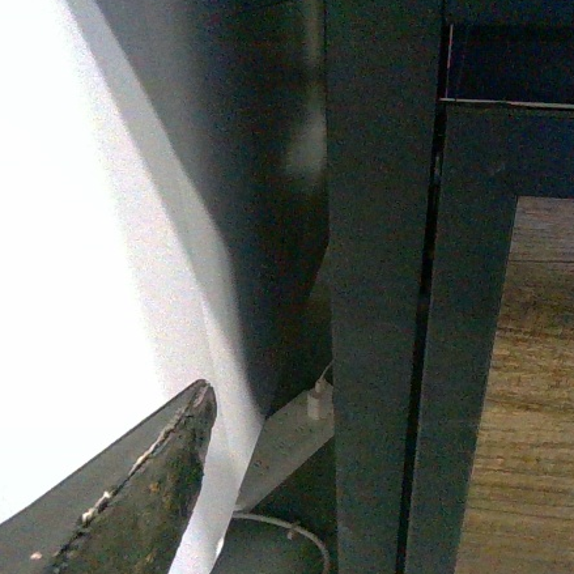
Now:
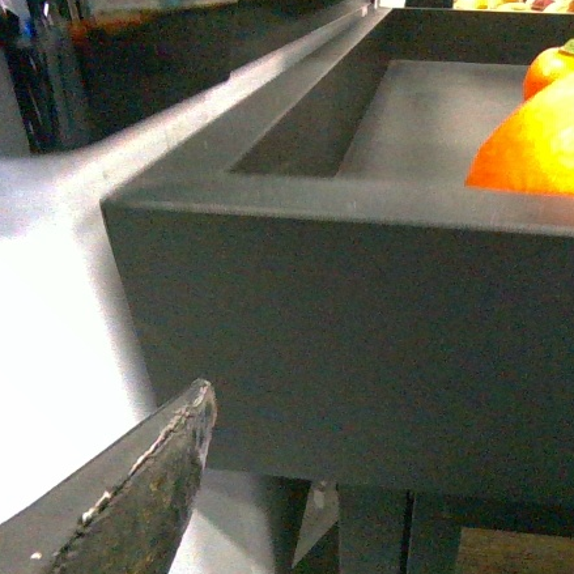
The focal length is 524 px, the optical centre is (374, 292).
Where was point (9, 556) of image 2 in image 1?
on the gripper
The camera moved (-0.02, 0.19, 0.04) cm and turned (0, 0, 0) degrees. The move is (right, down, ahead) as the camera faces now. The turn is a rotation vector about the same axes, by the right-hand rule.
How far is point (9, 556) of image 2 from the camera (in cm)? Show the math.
In image 1: it moves with the camera, so can't triangulate
Depth ≈ 5.9 cm
